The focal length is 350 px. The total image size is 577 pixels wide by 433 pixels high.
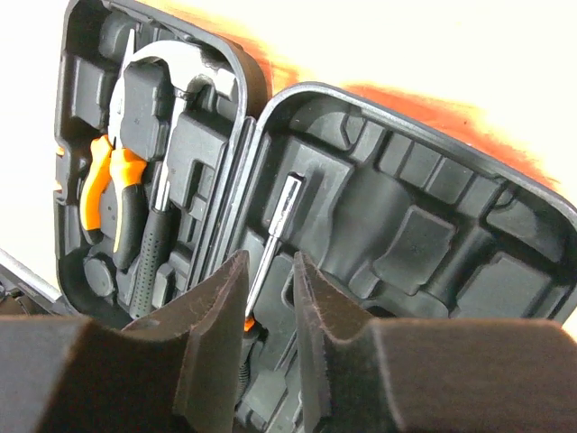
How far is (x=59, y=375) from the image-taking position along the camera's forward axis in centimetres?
3.4

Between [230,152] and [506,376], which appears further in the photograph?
[230,152]

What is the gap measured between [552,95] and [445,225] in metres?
0.06

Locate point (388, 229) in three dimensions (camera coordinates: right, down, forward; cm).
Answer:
(4.7, 0.7, 16.0)

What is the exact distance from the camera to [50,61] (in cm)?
27.3

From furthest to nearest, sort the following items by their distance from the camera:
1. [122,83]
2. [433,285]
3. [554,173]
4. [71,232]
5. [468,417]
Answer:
[71,232] → [122,83] → [433,285] → [554,173] → [468,417]

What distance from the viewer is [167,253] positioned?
0.25 metres

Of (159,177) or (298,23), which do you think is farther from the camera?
(159,177)

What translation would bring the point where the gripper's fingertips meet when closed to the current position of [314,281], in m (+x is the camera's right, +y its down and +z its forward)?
(0.015, 0.001, -0.041)

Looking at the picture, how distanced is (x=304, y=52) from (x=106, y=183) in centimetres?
16.9

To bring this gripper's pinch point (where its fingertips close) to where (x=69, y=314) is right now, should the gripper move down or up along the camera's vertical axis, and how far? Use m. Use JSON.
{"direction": "down", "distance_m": 0.087}

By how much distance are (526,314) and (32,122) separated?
0.38 metres

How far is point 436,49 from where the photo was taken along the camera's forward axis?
0.479ft

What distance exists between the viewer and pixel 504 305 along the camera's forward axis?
13.9 centimetres

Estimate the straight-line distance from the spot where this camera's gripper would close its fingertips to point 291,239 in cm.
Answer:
3.8

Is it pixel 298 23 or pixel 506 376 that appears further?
pixel 298 23

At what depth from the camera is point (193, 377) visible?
68 mm

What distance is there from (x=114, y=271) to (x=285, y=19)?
235mm

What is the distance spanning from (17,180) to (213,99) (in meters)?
0.28

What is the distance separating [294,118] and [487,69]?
0.09 meters

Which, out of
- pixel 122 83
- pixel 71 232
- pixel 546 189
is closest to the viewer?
pixel 546 189

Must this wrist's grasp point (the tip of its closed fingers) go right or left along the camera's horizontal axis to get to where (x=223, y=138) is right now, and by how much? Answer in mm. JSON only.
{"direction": "left", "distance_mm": 27}

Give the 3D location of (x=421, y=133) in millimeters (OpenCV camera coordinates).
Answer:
(53, -31, 136)

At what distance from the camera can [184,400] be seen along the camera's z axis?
6.3 centimetres

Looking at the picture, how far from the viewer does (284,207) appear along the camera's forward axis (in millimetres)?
176

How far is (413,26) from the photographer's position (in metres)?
0.15

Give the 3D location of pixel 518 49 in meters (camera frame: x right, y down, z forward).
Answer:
(0.090, -0.063, 0.133)
